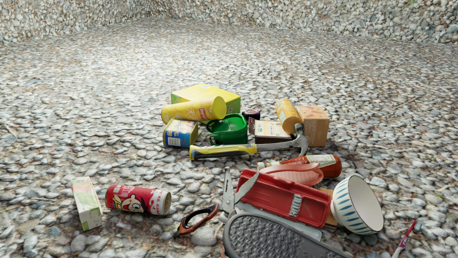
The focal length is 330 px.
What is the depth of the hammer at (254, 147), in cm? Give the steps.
Edges: (190, 145), (307, 141)
Real span across the line of sight ~ 32.0 cm
Span in pixels = sqrt((307 - 190)**2 + (145 - 141)**2) = 117 px
Depth = focal length * real span / span in pixels = 330 * 32.0 / 117 = 90.3 cm
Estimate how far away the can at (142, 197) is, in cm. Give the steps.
Edges: (105, 195), (171, 203)
Real span across the line of sight ~ 14.3 cm
Span in pixels = sqrt((171 - 105)**2 + (203 - 195)**2) = 66 px
Depth = focal length * real span / span in pixels = 330 * 14.3 / 66 = 71.5 cm
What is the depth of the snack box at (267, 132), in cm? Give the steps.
Edges: (248, 130), (291, 137)
Real span across the line of sight ~ 13.2 cm
Span in pixels = sqrt((291 - 248)**2 + (137 - 130)**2) = 44 px
Depth = focal length * real span / span in pixels = 330 * 13.2 / 44 = 99.0 cm
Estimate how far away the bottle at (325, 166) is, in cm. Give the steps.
Edges: (256, 166), (342, 166)
Real span across the line of sight ~ 21.1 cm
Span in pixels = 342 - 256 = 86 px
Depth = focal length * real span / span in pixels = 330 * 21.1 / 86 = 81.0 cm
